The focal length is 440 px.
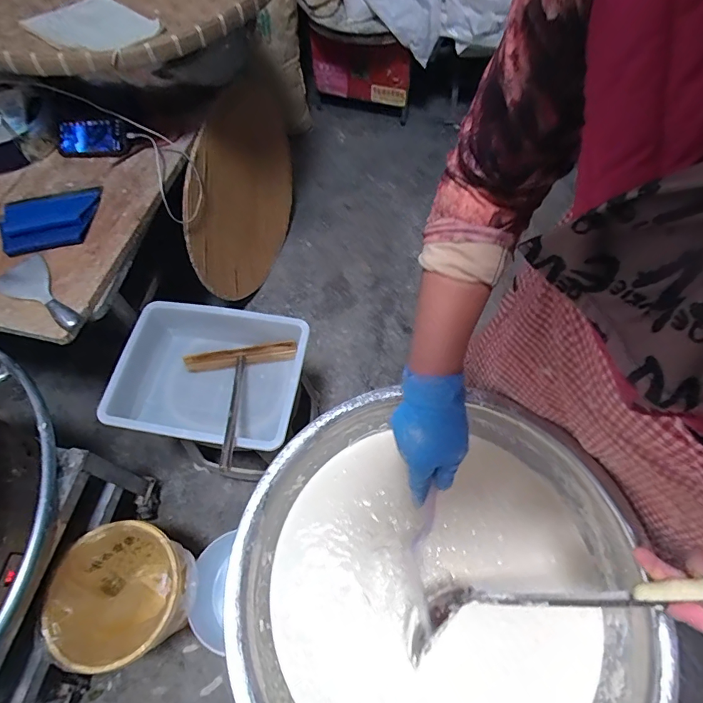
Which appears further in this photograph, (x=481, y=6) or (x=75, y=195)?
(x=481, y=6)

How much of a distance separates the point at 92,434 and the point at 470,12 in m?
1.768

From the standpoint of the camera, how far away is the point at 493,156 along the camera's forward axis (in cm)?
33.7

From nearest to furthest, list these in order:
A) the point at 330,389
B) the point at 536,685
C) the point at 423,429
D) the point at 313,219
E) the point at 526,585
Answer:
the point at 423,429 → the point at 536,685 → the point at 526,585 → the point at 330,389 → the point at 313,219

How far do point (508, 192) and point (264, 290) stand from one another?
3.892ft

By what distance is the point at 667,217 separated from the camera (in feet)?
0.581

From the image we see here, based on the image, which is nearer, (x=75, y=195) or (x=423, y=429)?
(x=423, y=429)

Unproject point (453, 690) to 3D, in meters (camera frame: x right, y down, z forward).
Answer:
(0.137, 0.455, 0.585)

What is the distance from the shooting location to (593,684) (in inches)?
22.71

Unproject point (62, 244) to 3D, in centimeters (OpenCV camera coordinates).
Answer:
(-57.4, -21.2, 86.5)

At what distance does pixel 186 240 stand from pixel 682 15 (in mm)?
1044

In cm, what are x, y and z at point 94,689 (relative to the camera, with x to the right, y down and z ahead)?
(-55.5, 72.9, 93.9)

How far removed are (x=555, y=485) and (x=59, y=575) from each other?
912 millimetres

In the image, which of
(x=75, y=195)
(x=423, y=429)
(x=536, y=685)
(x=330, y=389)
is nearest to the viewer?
(x=423, y=429)

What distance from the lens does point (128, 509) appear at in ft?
3.524

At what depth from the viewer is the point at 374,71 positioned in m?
1.654

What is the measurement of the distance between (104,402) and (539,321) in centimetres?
76.4

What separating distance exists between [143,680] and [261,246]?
116.8 centimetres

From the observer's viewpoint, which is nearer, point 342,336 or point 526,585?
point 526,585

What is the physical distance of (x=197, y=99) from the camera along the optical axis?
1138mm

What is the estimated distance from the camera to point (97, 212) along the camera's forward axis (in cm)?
89.0

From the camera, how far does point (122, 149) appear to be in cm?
97.8

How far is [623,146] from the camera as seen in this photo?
0.634 feet
